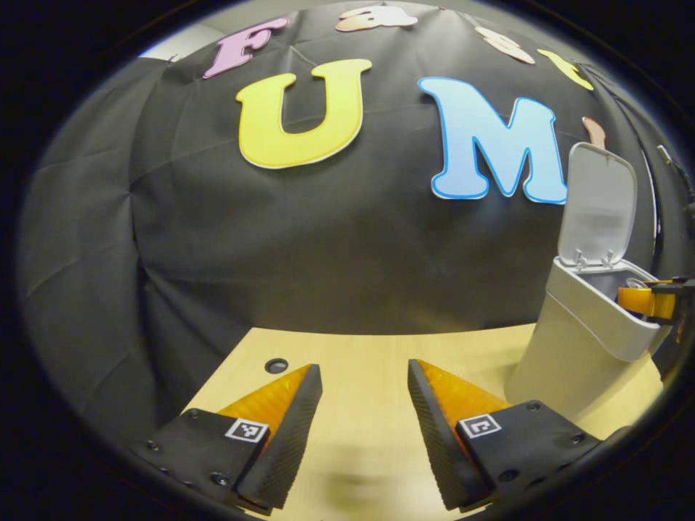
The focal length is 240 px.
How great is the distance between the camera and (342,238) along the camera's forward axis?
47.9cm

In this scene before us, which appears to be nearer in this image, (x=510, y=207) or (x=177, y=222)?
(x=510, y=207)

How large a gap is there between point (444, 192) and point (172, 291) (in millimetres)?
850

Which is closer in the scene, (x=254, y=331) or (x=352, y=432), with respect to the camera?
(x=352, y=432)

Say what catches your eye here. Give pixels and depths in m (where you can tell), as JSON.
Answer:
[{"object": "can", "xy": [635, 277]}, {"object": "desk", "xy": [361, 354], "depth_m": 0.500}, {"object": "bin", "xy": [584, 340]}]

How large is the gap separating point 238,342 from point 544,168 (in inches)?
38.93

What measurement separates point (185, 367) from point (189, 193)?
80.7cm

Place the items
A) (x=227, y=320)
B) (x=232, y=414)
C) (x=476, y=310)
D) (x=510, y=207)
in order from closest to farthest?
1. (x=232, y=414)
2. (x=510, y=207)
3. (x=476, y=310)
4. (x=227, y=320)

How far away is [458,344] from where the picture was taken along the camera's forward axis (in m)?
0.503

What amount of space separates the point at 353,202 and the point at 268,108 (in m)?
0.331

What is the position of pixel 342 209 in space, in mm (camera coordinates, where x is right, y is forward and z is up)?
(-10, 458, 117)

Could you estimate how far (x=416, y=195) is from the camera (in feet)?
1.390

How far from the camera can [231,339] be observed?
2.094 feet

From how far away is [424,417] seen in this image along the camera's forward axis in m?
0.086

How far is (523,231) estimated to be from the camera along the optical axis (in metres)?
0.404

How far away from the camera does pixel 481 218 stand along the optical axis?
0.411m

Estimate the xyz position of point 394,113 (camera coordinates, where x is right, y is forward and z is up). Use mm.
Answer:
(90, 379, 344)

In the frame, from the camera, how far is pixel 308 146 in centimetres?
42.0
